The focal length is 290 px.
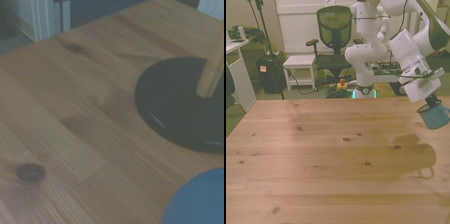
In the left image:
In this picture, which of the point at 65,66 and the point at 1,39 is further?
the point at 1,39

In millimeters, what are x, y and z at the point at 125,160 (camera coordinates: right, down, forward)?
(14, 49, 286)

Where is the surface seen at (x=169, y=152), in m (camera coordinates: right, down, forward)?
(0.059, 0.042, 0.297)

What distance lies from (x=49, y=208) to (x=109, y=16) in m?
0.359

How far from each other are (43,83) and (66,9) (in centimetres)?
158.4

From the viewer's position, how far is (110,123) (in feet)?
1.053

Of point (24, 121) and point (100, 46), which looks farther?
point (100, 46)

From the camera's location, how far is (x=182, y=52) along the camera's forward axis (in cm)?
43.2

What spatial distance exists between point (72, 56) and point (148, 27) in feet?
0.489

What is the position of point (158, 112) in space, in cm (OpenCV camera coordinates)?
(5.1, 0.0, 31.8)

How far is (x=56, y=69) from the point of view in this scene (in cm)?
38.4

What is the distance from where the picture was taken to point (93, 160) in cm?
28.4

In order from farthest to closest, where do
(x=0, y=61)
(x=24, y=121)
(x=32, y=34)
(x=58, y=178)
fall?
(x=32, y=34) → (x=0, y=61) → (x=24, y=121) → (x=58, y=178)

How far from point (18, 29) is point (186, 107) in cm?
187.9

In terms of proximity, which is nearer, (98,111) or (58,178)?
(58,178)

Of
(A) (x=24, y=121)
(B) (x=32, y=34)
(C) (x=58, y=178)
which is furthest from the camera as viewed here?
(B) (x=32, y=34)

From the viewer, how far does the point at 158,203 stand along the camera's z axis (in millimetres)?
256

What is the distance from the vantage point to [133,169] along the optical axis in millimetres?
279

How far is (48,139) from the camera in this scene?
29.8 cm

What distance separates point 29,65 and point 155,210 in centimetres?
24.8

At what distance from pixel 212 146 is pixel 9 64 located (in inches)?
10.71

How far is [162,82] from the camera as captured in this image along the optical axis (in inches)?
13.96

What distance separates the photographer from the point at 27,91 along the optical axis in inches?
13.72
